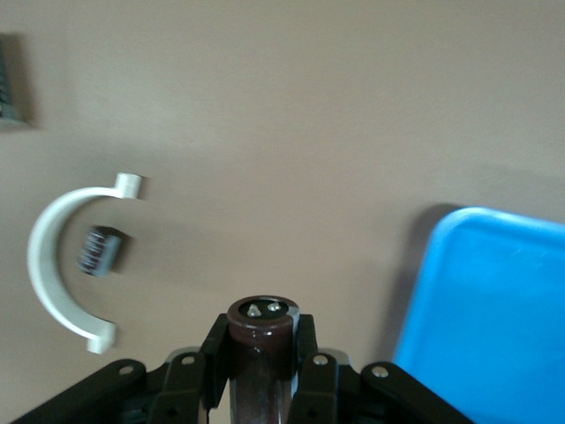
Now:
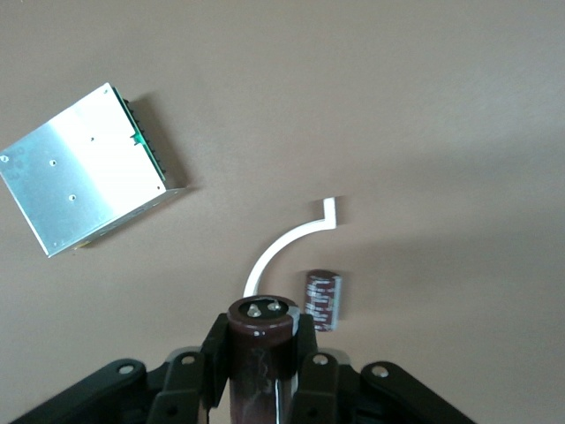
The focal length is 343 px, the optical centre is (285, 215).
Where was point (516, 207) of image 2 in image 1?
[268, 234]
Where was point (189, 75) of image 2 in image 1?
[57, 33]
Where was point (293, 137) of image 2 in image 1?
[123, 116]
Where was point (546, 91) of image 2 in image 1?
[314, 155]
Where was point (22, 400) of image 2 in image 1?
out of view
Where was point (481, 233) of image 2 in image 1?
[238, 244]
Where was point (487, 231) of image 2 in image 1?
[242, 244]
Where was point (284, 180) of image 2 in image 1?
[106, 147]
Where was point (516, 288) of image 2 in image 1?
[250, 294]
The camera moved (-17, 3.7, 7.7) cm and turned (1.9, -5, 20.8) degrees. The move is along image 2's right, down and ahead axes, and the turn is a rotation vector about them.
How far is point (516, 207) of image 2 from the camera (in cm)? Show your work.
In image 1: (268, 234)
Lens distortion: small
Corrected for the turn = (268, 234) rotated by (-1.9, 5, -20.8) degrees = (307, 245)
Disparity in x = 307 - 516 = -209 px
Pixels from centre = 307 - 285 = 22 px
Depth = (focal length × move right - pixels from centre × move ahead) / disparity = (343 × (-17) - 22 × 7.7) / (-209) = (-5831 - 169.4) / (-209) = -6000.4 / (-209) = 28.7 cm
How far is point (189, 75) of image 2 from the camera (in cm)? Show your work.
In image 1: (57, 33)
Lens distortion: small
Corrected for the turn = (57, 33) rotated by (-1.9, 5, -20.8) degrees = (57, 138)
Disparity in x = 57 - 189 = -132 px
Pixels from centre = 57 - 285 = -228 px
Depth = (focal length × move right - pixels from centre × move ahead) / disparity = (343 × (-17) - (-228) × 7.7) / (-132) = (-5831 - (-1755.6)) / (-132) = -4075.4 / (-132) = 30.9 cm
